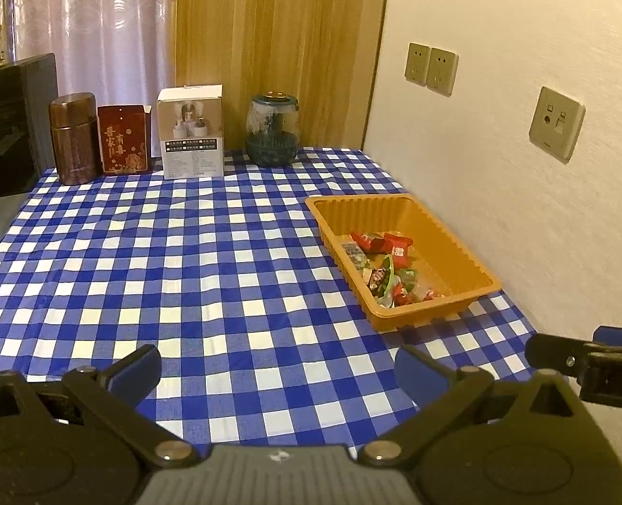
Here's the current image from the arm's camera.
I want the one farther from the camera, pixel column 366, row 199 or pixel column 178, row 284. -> Pixel column 366, row 199
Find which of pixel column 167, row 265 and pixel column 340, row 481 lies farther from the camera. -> Pixel column 167, row 265
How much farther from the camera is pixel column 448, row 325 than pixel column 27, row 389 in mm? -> 412 mm
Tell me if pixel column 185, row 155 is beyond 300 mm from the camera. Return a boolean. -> True
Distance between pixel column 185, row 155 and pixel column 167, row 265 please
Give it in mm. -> 307 mm
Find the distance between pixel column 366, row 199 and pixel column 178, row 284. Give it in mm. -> 344 mm
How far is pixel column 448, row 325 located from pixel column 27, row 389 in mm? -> 495 mm
